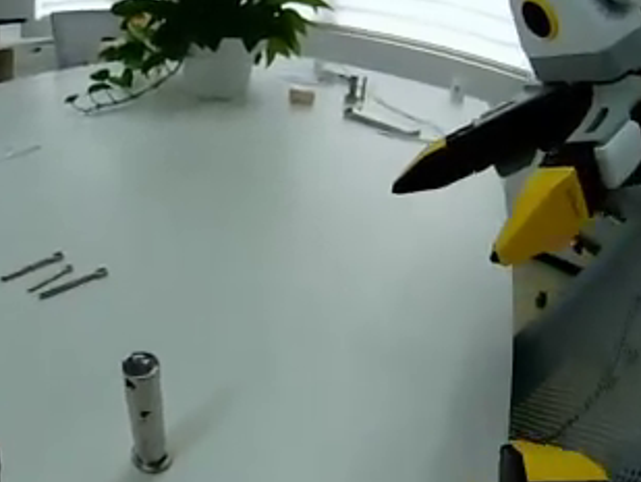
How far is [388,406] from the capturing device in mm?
227

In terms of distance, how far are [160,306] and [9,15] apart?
4.954 meters

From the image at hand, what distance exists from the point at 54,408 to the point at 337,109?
33.02 inches

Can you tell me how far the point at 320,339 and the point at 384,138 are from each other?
0.552m

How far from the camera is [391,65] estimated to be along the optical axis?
229.5 cm

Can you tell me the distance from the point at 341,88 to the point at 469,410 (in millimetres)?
1101

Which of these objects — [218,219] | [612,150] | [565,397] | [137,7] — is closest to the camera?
[612,150]

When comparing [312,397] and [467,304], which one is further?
[467,304]

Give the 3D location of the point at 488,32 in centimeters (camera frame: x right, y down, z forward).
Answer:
(94.1, -110.4, 205.9)

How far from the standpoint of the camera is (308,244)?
36.6 centimetres

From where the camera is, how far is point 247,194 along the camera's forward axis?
17.16 inches

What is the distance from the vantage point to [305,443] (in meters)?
0.195

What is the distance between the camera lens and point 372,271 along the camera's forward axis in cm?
34.9

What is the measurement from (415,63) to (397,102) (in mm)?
1292

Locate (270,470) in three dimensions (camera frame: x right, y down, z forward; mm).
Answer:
(-19, 103, 178)

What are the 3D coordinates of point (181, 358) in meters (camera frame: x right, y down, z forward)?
(-0.075, 0.065, 0.227)

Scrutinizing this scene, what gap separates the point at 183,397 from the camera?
0.670 feet

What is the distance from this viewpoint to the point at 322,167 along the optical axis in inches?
21.73

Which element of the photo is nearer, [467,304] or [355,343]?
[355,343]

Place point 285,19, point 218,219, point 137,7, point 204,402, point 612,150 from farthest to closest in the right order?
point 285,19 → point 137,7 → point 218,219 → point 204,402 → point 612,150

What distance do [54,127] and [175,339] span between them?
1.656 feet

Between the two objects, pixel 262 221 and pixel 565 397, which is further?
pixel 262 221

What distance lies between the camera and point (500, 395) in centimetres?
24.7
